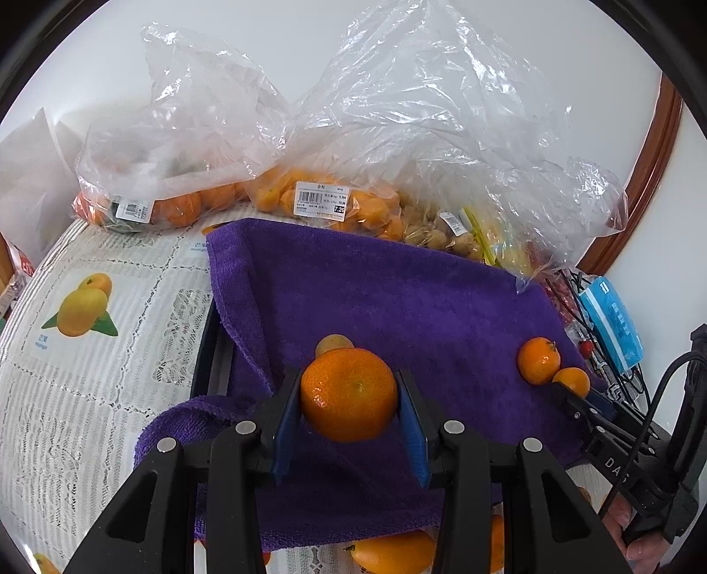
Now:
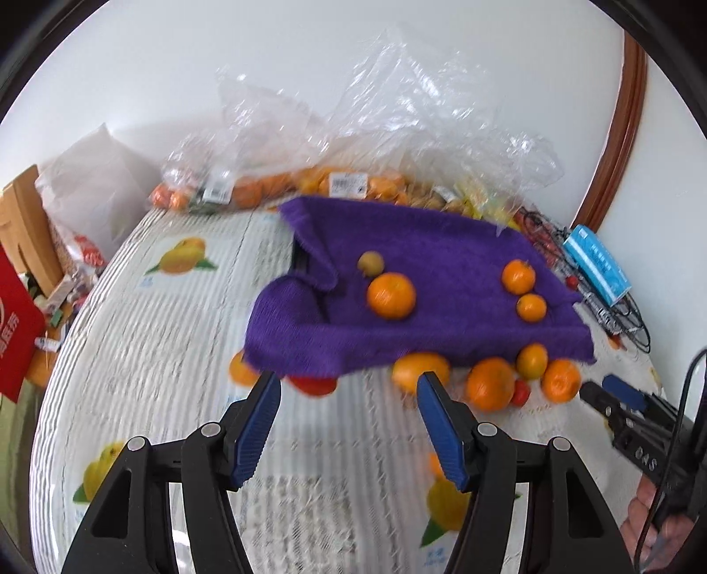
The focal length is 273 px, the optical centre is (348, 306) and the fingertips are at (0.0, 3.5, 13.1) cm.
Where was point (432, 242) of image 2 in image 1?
[432, 299]
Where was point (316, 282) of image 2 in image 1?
[231, 415]
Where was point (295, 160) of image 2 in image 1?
[247, 159]
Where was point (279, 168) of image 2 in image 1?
[224, 170]
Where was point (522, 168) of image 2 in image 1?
[588, 220]
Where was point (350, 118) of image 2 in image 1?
[330, 101]
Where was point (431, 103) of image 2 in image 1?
[478, 87]
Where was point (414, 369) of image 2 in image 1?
[384, 555]
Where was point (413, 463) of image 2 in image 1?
out of view
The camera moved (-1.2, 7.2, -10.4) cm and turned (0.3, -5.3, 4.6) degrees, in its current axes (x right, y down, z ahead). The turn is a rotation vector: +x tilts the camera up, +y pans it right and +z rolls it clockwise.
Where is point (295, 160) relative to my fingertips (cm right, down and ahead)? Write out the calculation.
In image 1: (247, 159)
Lens distortion: too large to triangulate
Depth ≈ 25.6 cm
Right of the camera ≈ -5.6 cm
Down from the camera ≈ -15.5 cm
From the fingertips = (right, down, depth) − fingertips = (-5.6, -15.5, 25.6) − (0.0, 3.5, 13.1) = (-5.6, -19.0, 12.5) cm
Between the fingers? no
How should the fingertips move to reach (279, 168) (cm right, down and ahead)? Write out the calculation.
In image 1: (224, 170)
Lens distortion: too large to triangulate
Depth ≈ 26.5 cm
Right of the camera ≈ -7.6 cm
Down from the camera ≈ -15.1 cm
From the fingertips = (right, down, depth) − fingertips = (-7.6, -15.1, 26.5) − (0.0, 3.5, 13.1) = (-7.6, -18.6, 13.4) cm
Between the fingers? no
